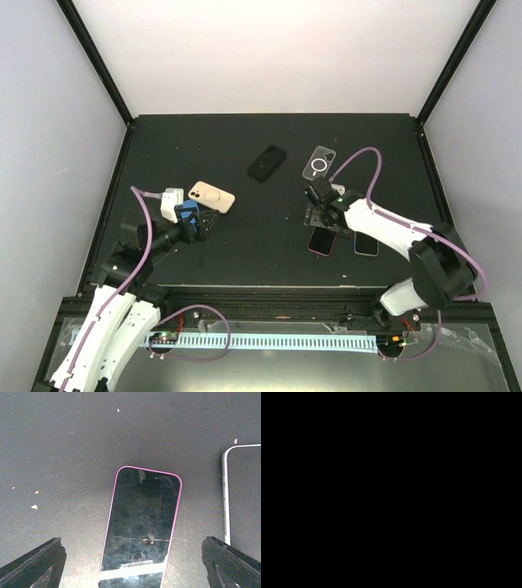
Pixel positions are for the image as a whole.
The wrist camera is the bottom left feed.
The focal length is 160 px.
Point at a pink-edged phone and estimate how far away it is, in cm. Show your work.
Pixel: (142, 522)
Opposite edges: (107, 525), (172, 537)
Size in the image = √((172 − 107)² + (537 − 525)²) = 66 px
Physical size ≈ 7.4 cm
Distance from the camera = focal length × physical size ÷ size in the image = 160 × 7.4 ÷ 66 = 17.9 cm
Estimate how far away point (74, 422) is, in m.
0.190
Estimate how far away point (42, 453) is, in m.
0.193
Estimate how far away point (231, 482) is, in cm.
16.8
